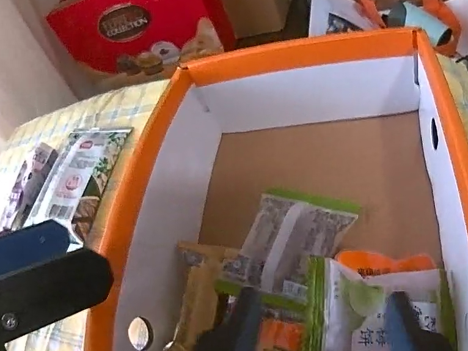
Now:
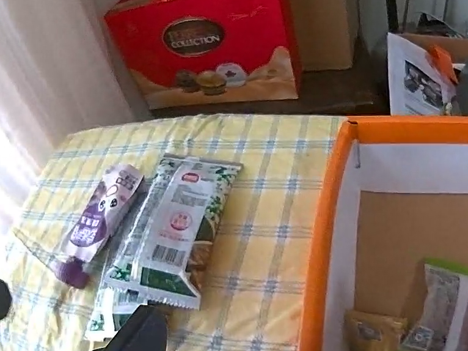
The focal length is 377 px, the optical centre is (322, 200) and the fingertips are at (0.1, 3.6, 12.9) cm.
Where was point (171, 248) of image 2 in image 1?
[63, 206]
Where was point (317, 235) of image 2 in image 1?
[131, 169]
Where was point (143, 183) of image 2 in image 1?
[52, 156]
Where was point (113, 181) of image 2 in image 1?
[31, 158]
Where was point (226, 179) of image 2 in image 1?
[115, 142]
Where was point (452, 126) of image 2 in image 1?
[285, 51]
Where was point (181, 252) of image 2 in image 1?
[70, 208]
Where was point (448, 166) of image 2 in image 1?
[297, 95]
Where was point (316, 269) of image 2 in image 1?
[124, 198]
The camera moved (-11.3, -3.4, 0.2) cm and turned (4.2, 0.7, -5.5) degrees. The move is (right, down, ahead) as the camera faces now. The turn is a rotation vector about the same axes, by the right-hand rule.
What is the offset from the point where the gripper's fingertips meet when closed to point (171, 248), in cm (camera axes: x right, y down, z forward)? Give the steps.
In image 1: (63, 206)
Lens distortion: too large to triangulate
Estimated depth ≈ 26.4 cm
Right of the camera ≈ -11.3 cm
Down from the camera ≈ 3.6 cm
Offset = (right, down, depth) - fingertips = (-11.3, 3.6, 26.4) - (0.1, 3.6, 12.9) = (-11.4, 0.0, 13.5) cm
If I closed now, would that point be between the fingertips? no
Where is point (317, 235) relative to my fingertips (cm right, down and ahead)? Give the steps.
In image 1: (131, 169)
Lens distortion: too large to triangulate
Estimated depth ≈ 20.2 cm
Right of the camera = (x - centre x) * depth / focal length = (317 - 322) * 20.2 / 377 = -0.3 cm
Down from the camera = (y - centre y) * depth / focal length = (235 - 200) * 20.2 / 377 = 1.9 cm
Offset = (right, down, depth) - fingertips = (-0.3, 1.9, 20.2) - (0.1, 3.6, 12.9) = (-0.4, -1.7, 7.3) cm
If I closed now, would that point be between the fingertips? no
